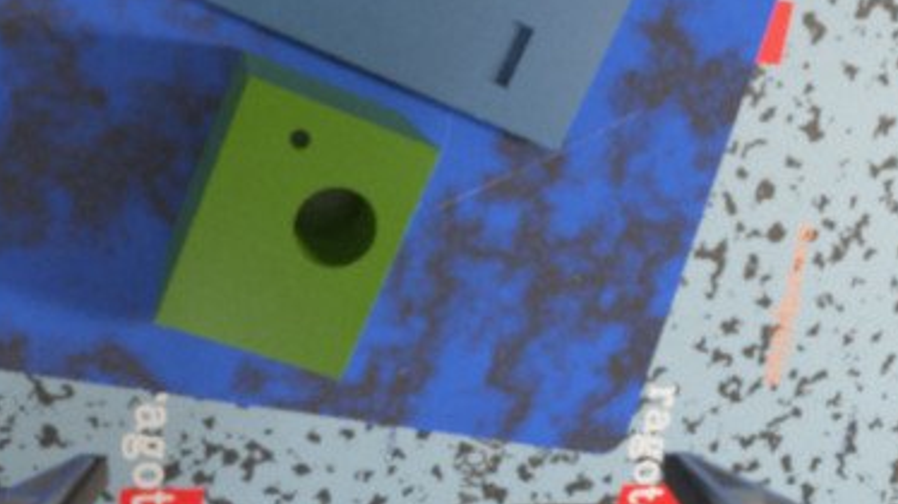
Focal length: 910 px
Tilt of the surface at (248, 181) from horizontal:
0 degrees
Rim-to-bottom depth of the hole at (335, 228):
2.8 cm
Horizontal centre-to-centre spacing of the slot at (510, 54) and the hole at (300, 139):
7.6 cm
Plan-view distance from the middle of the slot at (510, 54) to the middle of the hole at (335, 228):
7.7 cm
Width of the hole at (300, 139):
0.6 cm
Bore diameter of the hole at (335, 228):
2.4 cm
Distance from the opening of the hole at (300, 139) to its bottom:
0.7 cm
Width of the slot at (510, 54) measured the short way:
0.8 cm
